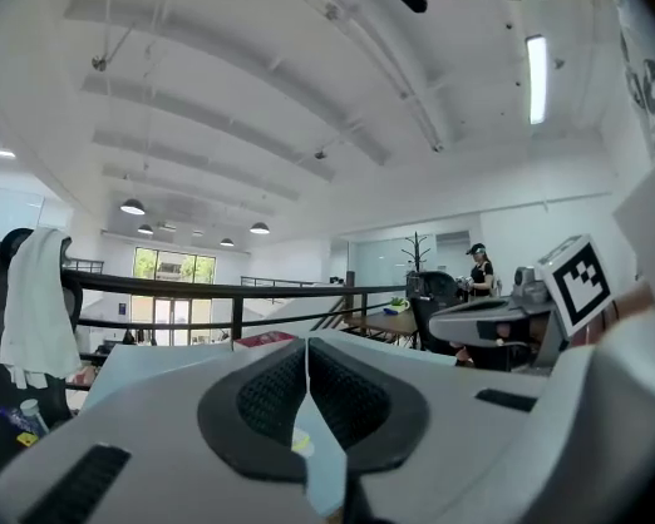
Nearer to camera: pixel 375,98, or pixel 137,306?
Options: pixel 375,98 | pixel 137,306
pixel 375,98
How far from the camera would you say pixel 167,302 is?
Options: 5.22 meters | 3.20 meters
5.22 meters
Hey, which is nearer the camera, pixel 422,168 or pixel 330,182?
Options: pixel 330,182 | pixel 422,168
pixel 422,168
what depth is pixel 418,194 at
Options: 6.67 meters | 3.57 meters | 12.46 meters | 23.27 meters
3.57 meters
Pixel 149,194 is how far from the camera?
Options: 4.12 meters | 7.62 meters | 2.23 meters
4.12 meters
